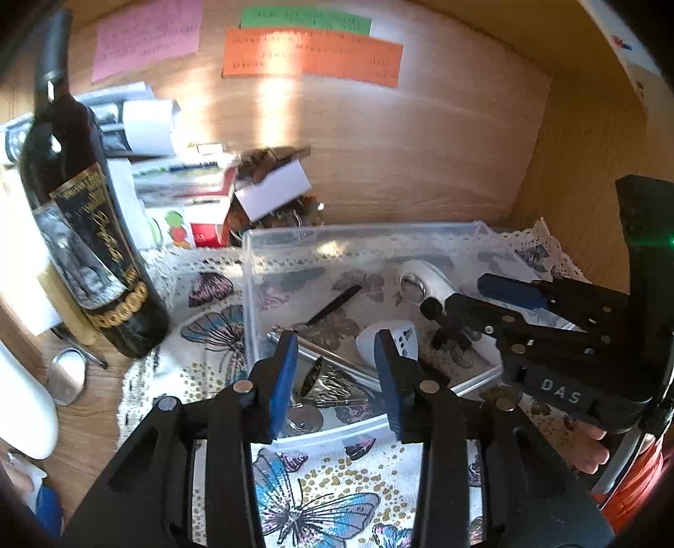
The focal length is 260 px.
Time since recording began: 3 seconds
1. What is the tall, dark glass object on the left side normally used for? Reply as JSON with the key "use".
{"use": "holding and pouring wine"}
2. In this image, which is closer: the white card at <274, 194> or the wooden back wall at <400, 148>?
the white card
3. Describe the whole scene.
A clear plastic bin holding assorted small items sits on a butterfly-patterned cloth with a lacy edge, in front of a wooden back panel with colored paper notes. A dark bottle stands on the left near some papers and clutter. Black gripper jaws reach in from the bottom, and another black device marked DAS is held by a hand on the right.
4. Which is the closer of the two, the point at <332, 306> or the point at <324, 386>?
the point at <324, 386>
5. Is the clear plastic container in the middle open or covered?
Open
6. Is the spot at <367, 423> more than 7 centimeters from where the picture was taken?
yes
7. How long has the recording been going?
The recording has been going for 3 seconds.
